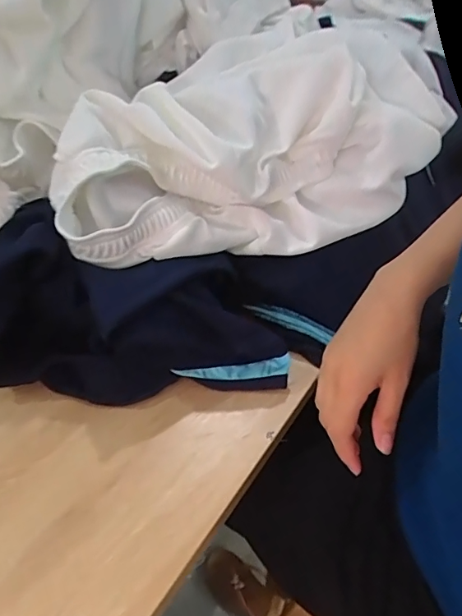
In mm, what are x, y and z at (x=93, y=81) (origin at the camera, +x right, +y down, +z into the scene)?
(-165, -272, 567)

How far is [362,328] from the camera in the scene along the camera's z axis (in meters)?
0.358

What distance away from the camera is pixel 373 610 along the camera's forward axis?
0.392 metres

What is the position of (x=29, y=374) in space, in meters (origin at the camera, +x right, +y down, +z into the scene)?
(-0.187, 0.061, 0.441)

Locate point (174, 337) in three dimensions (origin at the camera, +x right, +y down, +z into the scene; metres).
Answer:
(-0.051, 0.027, 0.431)

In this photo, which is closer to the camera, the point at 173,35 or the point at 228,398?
the point at 228,398

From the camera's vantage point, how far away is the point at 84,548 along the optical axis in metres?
0.359

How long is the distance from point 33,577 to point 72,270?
0.248m

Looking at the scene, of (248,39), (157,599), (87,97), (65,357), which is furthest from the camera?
(248,39)

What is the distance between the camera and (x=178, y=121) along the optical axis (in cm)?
48.2

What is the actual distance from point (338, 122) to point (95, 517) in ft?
1.484

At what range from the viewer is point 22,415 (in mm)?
442

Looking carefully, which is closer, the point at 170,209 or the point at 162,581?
the point at 162,581

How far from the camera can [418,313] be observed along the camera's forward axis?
0.354 metres

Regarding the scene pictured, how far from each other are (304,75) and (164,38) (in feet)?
0.598

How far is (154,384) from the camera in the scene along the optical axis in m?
0.455

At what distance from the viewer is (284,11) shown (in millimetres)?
618

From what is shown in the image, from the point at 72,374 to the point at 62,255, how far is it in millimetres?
111

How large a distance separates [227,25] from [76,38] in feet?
0.571

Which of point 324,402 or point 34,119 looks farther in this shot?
point 34,119

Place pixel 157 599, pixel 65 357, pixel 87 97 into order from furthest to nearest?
pixel 87 97
pixel 65 357
pixel 157 599

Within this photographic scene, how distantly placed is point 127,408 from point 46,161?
0.286 meters

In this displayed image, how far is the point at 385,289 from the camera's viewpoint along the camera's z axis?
0.365m
